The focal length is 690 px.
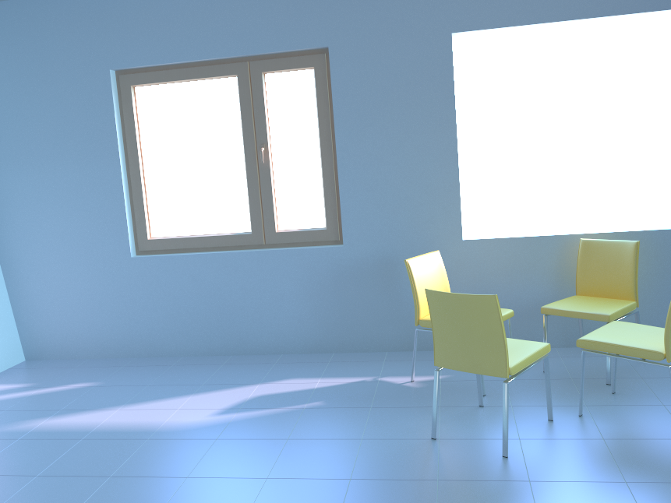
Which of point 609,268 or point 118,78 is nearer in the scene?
point 609,268

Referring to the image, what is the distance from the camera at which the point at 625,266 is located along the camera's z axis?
392cm

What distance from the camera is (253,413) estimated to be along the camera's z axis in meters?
3.63

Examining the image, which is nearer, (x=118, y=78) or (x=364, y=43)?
(x=364, y=43)

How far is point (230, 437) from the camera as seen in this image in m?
3.34

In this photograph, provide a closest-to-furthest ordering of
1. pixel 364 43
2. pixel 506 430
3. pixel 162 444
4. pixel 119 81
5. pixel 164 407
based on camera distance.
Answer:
pixel 506 430 → pixel 162 444 → pixel 164 407 → pixel 364 43 → pixel 119 81

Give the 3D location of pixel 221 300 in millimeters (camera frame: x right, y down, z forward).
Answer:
(-769, 329, 4664)

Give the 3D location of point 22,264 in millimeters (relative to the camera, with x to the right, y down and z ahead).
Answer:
(-2215, 91, 4862)

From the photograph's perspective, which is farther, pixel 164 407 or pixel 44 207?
pixel 44 207

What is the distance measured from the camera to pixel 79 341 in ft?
16.0

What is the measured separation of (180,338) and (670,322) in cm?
309

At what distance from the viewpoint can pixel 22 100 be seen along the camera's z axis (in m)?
4.67

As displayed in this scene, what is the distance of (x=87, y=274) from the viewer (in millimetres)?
4793

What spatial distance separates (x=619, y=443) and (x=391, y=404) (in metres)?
1.12

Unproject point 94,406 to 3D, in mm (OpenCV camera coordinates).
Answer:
(-1365, 881, 3910)

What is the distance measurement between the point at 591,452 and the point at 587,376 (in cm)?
96

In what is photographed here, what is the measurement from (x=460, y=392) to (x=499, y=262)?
3.21 ft

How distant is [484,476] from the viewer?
2781 mm

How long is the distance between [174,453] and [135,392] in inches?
39.8

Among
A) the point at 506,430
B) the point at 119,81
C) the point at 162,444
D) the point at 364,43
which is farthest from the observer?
the point at 119,81

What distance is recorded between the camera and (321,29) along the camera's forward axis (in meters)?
4.28

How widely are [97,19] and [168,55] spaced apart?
54 centimetres

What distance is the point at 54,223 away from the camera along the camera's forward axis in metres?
4.77
